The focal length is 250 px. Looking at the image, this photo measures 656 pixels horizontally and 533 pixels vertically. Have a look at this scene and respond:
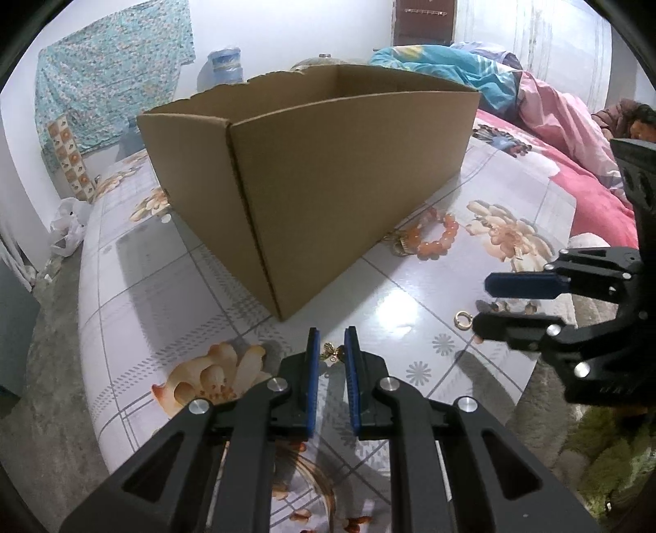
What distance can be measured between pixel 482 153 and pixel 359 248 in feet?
0.960

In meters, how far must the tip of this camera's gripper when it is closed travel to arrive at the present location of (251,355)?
0.045

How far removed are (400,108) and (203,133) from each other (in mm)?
96

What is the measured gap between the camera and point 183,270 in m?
0.175

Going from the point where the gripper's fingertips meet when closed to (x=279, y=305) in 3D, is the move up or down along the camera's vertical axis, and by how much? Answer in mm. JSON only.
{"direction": "up", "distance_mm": 19}

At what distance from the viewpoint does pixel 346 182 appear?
114 millimetres

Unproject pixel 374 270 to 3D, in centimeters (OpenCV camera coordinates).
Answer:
(3.2, -0.4, 17.3)

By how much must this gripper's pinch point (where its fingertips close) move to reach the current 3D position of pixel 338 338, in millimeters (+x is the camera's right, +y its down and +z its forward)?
(6, 1, 11)

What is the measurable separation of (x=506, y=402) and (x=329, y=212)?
150 mm

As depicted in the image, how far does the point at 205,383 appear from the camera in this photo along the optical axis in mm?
121

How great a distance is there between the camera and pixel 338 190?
0.370 feet

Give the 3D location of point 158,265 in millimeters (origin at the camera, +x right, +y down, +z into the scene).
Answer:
(-144, -9, 178)

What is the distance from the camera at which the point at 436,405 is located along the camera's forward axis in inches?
2.83

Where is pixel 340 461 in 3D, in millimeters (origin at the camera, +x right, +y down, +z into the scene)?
(6, 89, 98)

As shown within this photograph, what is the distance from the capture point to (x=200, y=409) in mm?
63

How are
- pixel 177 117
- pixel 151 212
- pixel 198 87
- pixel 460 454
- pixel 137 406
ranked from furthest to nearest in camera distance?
pixel 198 87, pixel 151 212, pixel 137 406, pixel 177 117, pixel 460 454

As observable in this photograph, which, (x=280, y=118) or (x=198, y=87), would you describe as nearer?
(x=280, y=118)

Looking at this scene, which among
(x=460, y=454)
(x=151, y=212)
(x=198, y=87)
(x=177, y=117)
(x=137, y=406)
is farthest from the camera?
(x=198, y=87)

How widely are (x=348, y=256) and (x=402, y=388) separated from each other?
102 millimetres

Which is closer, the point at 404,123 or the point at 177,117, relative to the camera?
the point at 177,117

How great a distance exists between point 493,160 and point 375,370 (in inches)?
14.08

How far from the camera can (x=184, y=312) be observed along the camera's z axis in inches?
5.92

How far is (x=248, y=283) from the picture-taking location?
14.8cm

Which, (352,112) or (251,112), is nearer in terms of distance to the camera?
(352,112)

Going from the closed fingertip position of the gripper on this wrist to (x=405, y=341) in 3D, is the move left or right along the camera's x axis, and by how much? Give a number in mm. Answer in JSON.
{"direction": "right", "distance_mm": 45}

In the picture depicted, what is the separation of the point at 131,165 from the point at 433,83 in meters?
0.549

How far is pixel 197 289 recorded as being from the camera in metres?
0.164
